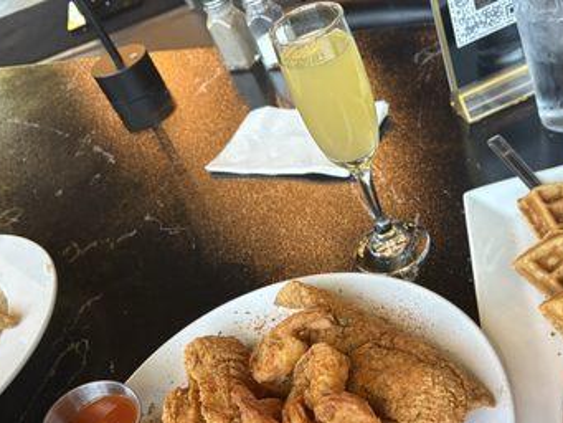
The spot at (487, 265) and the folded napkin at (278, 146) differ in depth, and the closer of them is the spot at (487, 265).
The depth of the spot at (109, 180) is 924 mm.
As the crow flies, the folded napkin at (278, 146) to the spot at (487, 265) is 273 mm.
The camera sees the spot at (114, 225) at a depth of 870 mm.
